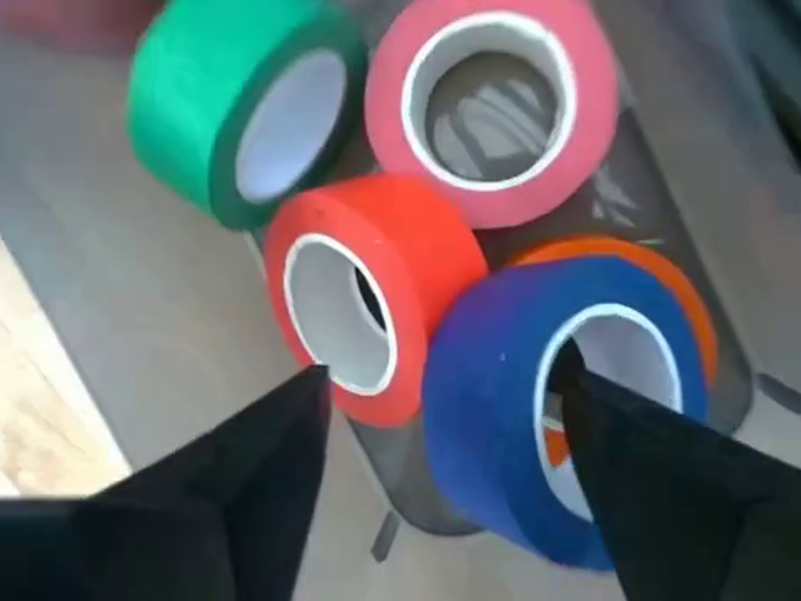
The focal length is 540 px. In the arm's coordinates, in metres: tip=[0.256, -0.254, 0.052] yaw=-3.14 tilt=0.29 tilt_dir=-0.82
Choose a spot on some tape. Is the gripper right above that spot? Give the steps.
Tape: pixel (488, 411)
Going straight down, the gripper lands at: (452, 390)
Offset right in the picture: about 0.007 m
Offset up in the picture: about -0.001 m
Picture right, in the arm's axes = (cos(yaw), sin(yaw)) = (cos(-3.14), sin(-3.14)) = (-1.000, -0.002)
Picture up, in the arm's axes = (-sin(yaw), cos(yaw)) = (0.002, -1.000)
Move = offset right * picture right + offset up * picture up = 0.007 * (-1.000, -0.002) + (-0.001) * (0.002, -1.000) = (-0.007, 0.001) m
Goal = tip + move = (0.256, -0.254) + (-0.007, 0.001) = (0.249, -0.253) m
Length of the move = sqrt((-0.007)^2 + 0.001^2) = 0.007 m
Lined up (within 0.02 m)? 0.007 < 0.02, so yes
